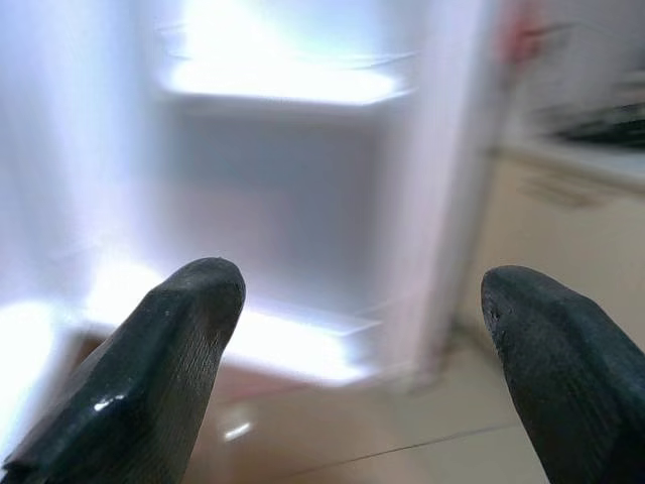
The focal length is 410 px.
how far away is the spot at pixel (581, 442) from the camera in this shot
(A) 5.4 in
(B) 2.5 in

(B) 2.5 in

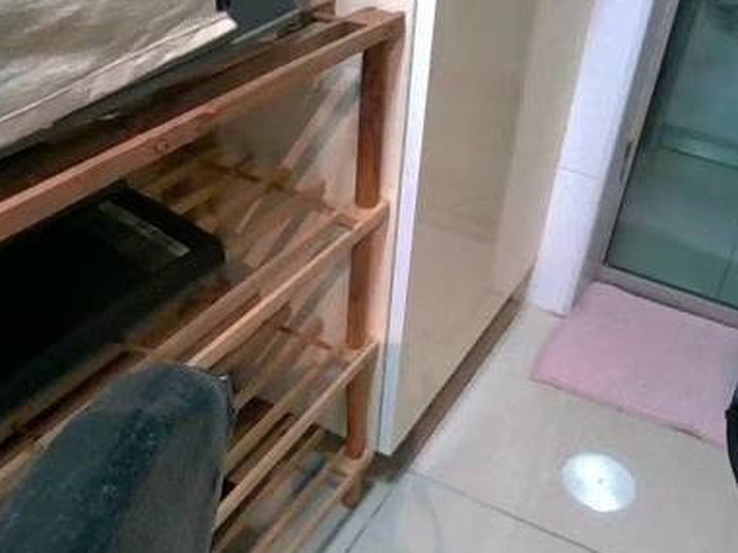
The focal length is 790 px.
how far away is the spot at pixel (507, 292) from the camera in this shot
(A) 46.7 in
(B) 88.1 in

(A) 46.7 in

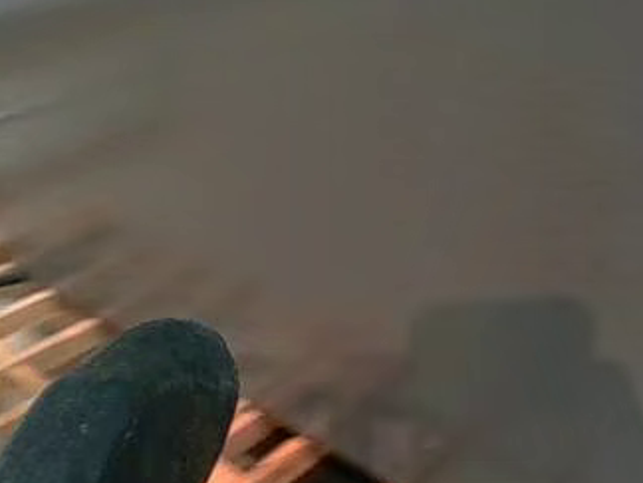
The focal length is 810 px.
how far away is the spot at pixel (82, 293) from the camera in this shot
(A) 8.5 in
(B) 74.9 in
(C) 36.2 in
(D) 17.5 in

(D) 17.5 in

